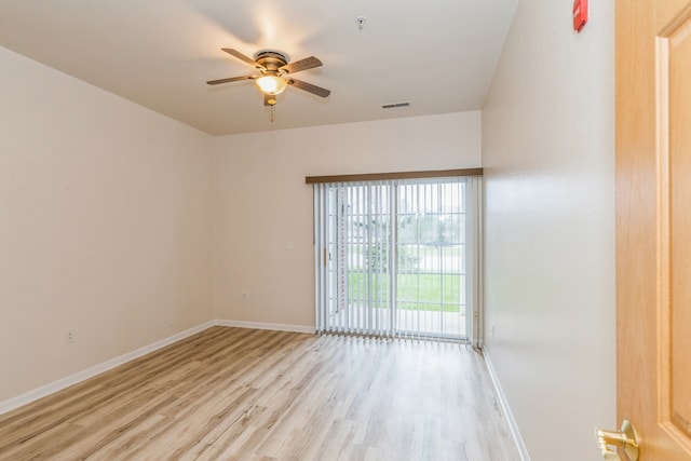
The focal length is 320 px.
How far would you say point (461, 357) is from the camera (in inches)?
136

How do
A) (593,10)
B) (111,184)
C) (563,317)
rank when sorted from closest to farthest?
(593,10), (563,317), (111,184)

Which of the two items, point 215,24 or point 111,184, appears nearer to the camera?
point 215,24

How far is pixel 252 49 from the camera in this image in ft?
8.19

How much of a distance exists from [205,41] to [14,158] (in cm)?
181

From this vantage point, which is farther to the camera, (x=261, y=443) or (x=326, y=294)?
(x=326, y=294)

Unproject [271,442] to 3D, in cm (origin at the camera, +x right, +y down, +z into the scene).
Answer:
(-49, 140, 210)

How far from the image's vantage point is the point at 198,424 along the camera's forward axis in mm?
2301

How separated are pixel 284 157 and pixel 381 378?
3.10m

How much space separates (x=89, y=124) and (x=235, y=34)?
1.92m

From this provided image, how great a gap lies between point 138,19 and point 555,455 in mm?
3418

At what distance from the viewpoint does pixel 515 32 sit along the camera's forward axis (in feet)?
6.81

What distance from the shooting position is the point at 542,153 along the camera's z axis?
1.52 metres

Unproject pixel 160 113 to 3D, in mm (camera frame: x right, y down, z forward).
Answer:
(-2240, -1411, 3854)

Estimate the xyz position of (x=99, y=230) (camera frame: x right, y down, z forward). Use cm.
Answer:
(-247, 0, 320)

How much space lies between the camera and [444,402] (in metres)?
2.58

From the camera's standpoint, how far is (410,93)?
3.33 meters

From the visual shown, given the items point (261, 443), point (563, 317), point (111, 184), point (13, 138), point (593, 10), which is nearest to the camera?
point (593, 10)

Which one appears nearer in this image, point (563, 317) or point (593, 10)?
point (593, 10)

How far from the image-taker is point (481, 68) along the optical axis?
9.27 feet

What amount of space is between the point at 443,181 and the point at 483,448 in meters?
2.76

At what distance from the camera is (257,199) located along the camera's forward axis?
182 inches

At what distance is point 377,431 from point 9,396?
285cm
